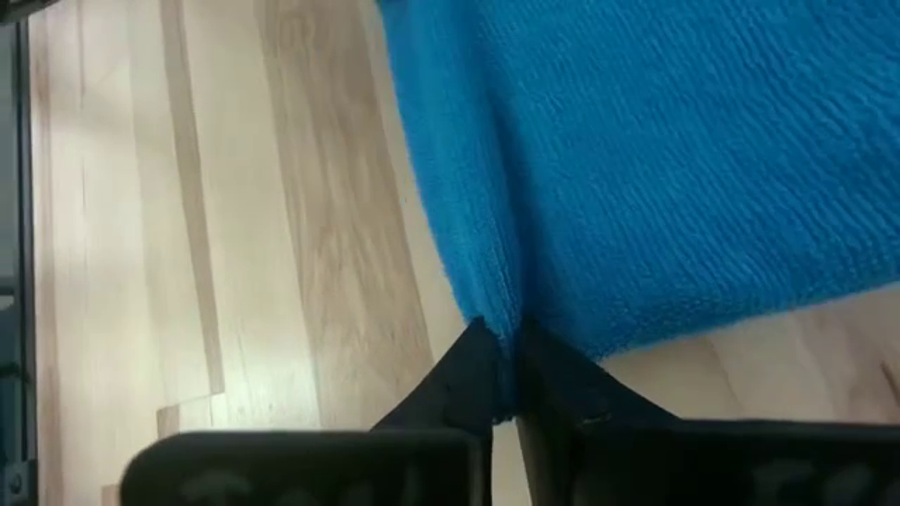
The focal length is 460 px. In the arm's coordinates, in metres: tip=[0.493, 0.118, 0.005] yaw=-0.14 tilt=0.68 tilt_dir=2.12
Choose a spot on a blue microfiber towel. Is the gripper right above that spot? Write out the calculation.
Blue microfiber towel: pixel (654, 138)
Going straight down, the gripper lands at: (512, 331)
Gap right in the image ≈ 0.037 m
Gap up in the image ≈ 0.046 m
Image right, in the arm's axes = (cos(yaw), sin(yaw)) = (cos(-0.14), sin(-0.14)) = (0.990, -0.140)
Image up, in the arm's axes = (-sin(yaw), cos(yaw)) = (0.140, 0.990)
Move = gap right × image right + gap up × image up = 0.037 × (0.990, -0.140) + 0.046 × (0.140, 0.990) = (0.043, 0.040) m
Target = tip + move = (0.493, 0.118) + (0.043, 0.040) = (0.536, 0.158) m
Distance to move = √(0.043² + 0.040²) = 0.059 m
Lined up (within 0.02 m)? 0.059 ≥ 0.02, so no
